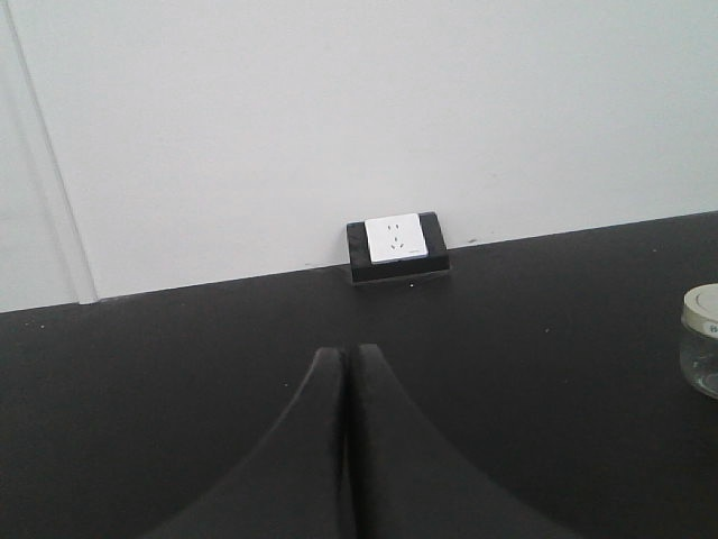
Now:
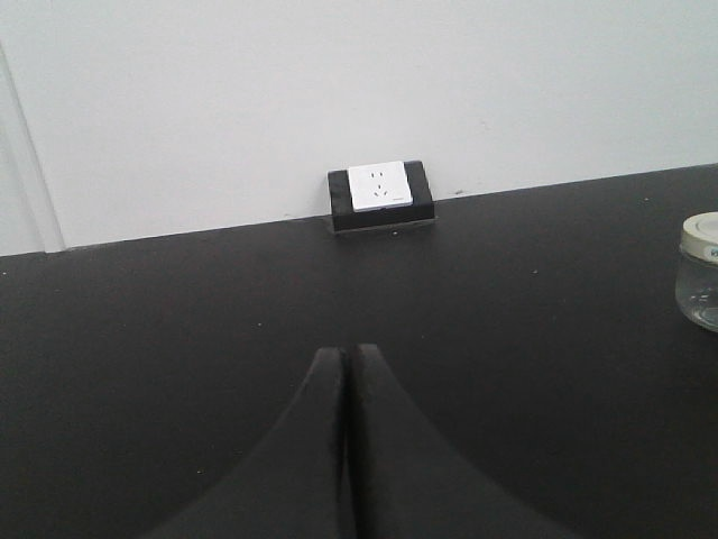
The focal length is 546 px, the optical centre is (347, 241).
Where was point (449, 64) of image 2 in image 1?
[460, 121]
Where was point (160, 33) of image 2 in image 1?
[188, 99]
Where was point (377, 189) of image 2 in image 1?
[394, 241]
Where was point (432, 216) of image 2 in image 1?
[447, 267]
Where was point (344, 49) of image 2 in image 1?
[360, 110]
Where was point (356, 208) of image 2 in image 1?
[373, 260]
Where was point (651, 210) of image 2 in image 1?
[660, 262]
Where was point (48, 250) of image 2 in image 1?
[82, 302]
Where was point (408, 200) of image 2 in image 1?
[424, 252]
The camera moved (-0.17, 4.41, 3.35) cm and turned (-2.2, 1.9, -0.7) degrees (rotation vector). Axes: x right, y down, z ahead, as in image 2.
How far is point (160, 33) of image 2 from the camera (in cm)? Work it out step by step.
In image 1: (188, 99)
Lens distortion: small
Corrected for the turn = (188, 99) rotated by (2.2, -1.9, 0.7) degrees = (168, 73)
Parallax in y = 73 − 33 = 40 px
Pixels from centre = 73 − 241 = -168 px
Depth = (focal length × move down − pixels from centre × move ahead) ÷ parallax = (546 × 4.41 − (-168) × 3.35) ÷ 40 = (2407.86 − (-562.8)) ÷ 40 = 2970.66 ÷ 40 = 74.3 cm
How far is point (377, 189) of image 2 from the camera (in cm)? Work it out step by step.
In image 1: (394, 241)
Lens distortion: small
Corrected for the turn = (394, 241) rotated by (2.2, -1.9, 0.7) degrees = (376, 221)
Parallax in y = 221 − 189 = 32 px
Pixels from centre = 221 − 241 = -20 px
Depth = (focal length × move down − pixels from centre × move ahead) ÷ parallax = (546 × 4.41 − (-20) × 3.35) ÷ 32 = (2407.86 − (-67)) ÷ 32 = 2474.86 ÷ 32 = 77.3 cm
